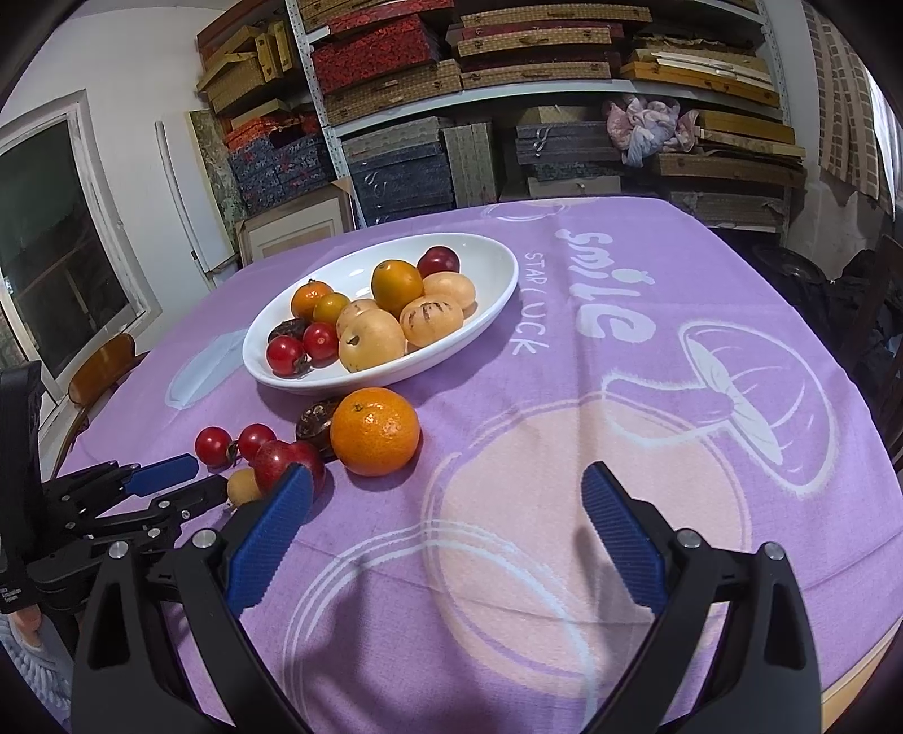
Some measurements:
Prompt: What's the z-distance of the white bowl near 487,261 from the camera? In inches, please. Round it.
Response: approximately 12in

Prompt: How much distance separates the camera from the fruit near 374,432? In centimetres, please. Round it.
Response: approximately 16cm

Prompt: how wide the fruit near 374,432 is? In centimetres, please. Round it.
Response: approximately 5cm

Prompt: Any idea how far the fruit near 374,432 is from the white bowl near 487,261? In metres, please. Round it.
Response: approximately 0.21m

